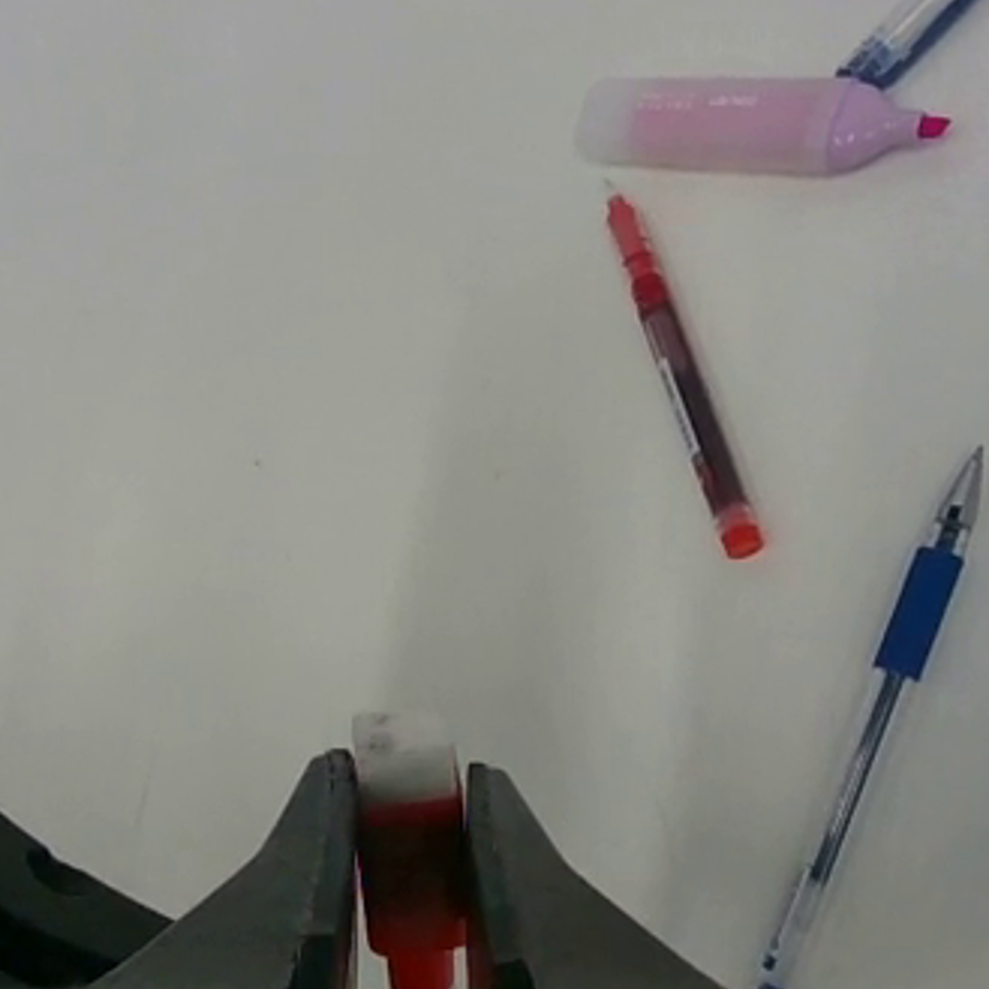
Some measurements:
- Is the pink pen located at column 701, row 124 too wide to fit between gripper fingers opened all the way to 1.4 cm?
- Yes
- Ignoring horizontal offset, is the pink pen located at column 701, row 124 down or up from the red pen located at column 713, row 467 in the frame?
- Up
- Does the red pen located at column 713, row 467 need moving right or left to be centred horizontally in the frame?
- Left
